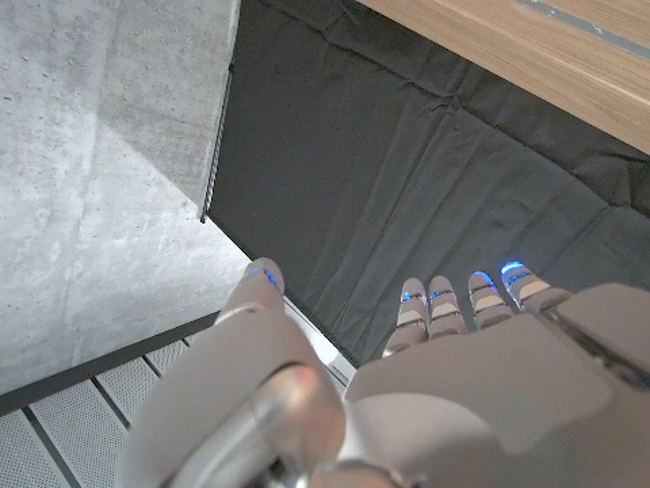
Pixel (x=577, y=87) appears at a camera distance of 16.3 inches.
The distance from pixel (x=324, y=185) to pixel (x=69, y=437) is 48.1 inches.
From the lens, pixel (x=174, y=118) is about 44.2 inches away.
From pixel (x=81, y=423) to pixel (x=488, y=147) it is 63.5 inches.
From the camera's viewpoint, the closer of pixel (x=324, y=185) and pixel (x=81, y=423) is pixel (x=324, y=185).
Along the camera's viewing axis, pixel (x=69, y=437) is 46.1 inches out.
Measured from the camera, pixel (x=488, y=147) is 26.2 inches away.
